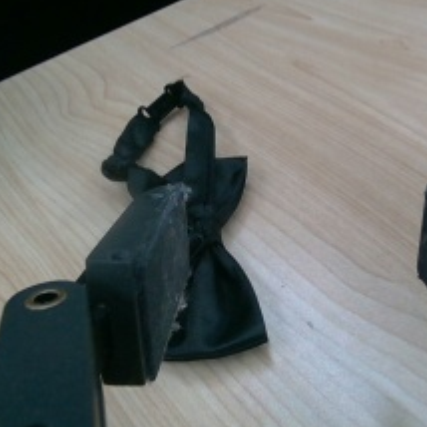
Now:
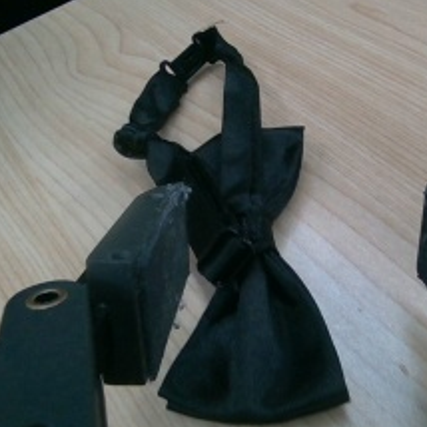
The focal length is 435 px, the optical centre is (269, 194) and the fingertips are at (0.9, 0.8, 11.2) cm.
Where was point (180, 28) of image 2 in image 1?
[155, 79]
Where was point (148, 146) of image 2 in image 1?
[128, 172]
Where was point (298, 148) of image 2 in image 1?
[241, 173]
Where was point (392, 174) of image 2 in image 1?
[313, 191]
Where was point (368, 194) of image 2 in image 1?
[294, 206]
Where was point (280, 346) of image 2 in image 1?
[221, 309]
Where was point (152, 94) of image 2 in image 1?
[132, 132]
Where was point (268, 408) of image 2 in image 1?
[210, 346]
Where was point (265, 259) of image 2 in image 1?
[213, 250]
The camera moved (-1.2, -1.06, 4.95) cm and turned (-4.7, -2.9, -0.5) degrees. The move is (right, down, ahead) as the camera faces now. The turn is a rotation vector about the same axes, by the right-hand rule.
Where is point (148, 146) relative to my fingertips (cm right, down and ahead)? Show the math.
In image 1: (128, 172)
Lens distortion: small
Without the rotation = (128, 172) rotated by (4.7, 2.9, 0.5) degrees = (151, 135)
Disparity in y = 135 − 146 = -11 px
Pixels from centre = 135 − 194 = -59 px
Depth = (focal length × move down − pixels from centre × move ahead) ÷ disparity = (435 × (-1.06) − (-59) × 4.95) ÷ (-11) = (-461.1 − (-292.05)) ÷ (-11) = -169.05 ÷ (-11) = 15.4 cm
Right of the camera = (x − centre x) × depth ÷ focal length = (148 − 269) × 15.4 ÷ 435 = -4.3 cm
Down from the camera = (y − centre y) × depth ÷ focal length = (146 − 194) × 15.4 ÷ 435 = -1.7 cm
Offset = (right, down, depth) − fingertips = (-4.3, -1.7, 15.4) − (0.9, 0.8, 11.2) = (-5.2, -2.5, 4.2) cm
Between the fingers? no
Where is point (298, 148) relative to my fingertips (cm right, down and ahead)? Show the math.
In image 1: (241, 173)
Lens distortion: small
Without the rotation = (241, 173) rotated by (4.7, 2.9, 0.5) degrees = (263, 137)
Disparity in x = 263 − 298 = -35 px
Pixels from centre = 263 − 269 = -6 px
Depth = (focal length × move right − pixels from centre × move ahead) ÷ disparity = (435 × (-1.2) − (-6) × 4.95) ÷ (-35) = (-522 − (-29.7)) ÷ (-35) = -492.3 ÷ (-35) = 14.1 cm
Right of the camera = (x − centre x) × depth ÷ focal length = (298 − 269) × 14.1 ÷ 435 = 0.9 cm
Down from the camera = (y − centre y) × depth ÷ focal length = (148 − 194) × 14.1 ÷ 435 = -1.5 cm
Offset = (right, down, depth) − fingertips = (0.9, -1.5, 14.1) − (0.9, 0.8, 11.2) = (0.0, -2.3, 2.9) cm
Between the fingers? no
